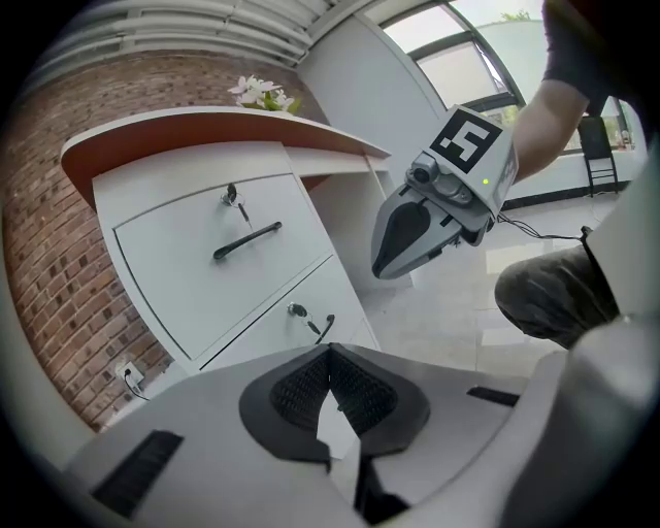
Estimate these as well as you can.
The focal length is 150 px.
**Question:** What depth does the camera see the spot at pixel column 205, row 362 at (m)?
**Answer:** 0.144

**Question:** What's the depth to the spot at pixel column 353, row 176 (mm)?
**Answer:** 712

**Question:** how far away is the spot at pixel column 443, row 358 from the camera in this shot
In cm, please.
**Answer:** 39.6

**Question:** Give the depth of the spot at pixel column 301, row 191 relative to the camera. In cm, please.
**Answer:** 30.7

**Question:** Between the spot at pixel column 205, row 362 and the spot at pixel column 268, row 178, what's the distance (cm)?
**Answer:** 30.3

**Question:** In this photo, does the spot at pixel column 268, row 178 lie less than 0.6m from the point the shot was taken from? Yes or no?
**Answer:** yes

